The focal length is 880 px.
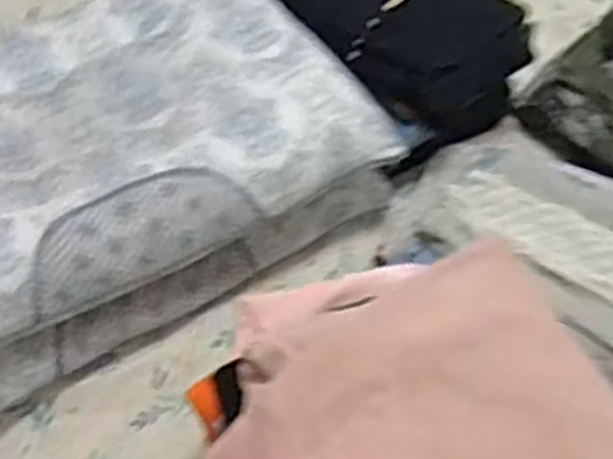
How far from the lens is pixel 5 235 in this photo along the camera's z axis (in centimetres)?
84.6

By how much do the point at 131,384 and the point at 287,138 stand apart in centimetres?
31.7

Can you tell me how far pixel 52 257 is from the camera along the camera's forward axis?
85.0 cm

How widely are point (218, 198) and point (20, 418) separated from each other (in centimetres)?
31.6

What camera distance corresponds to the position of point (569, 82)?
1222 mm

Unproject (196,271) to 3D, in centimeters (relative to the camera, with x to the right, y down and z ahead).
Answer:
(-12.4, 4.7, 97.1)

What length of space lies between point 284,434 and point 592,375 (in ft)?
0.770

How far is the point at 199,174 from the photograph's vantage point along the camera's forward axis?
93.0 cm

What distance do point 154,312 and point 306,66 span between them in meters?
0.324

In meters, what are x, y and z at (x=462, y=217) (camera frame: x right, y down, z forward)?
(0.168, -0.012, 0.985)

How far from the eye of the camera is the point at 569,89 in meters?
1.218

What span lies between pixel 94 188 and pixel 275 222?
21.2 centimetres

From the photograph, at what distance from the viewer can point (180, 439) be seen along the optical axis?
3.010 feet

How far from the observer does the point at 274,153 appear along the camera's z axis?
0.953m

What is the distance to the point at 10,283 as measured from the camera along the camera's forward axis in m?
0.819

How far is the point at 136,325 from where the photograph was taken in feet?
3.102

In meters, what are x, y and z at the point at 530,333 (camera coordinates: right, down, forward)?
(0.167, 0.079, 0.676)

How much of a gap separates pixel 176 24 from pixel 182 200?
25.3 cm
